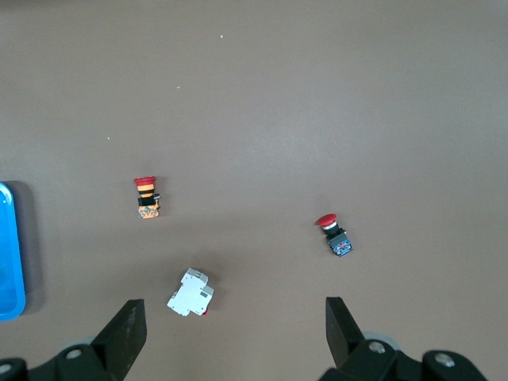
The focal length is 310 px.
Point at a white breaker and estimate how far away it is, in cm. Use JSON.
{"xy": [193, 297], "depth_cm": 57.5}
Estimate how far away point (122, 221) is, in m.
0.60
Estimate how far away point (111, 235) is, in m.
0.60
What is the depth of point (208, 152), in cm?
59.7
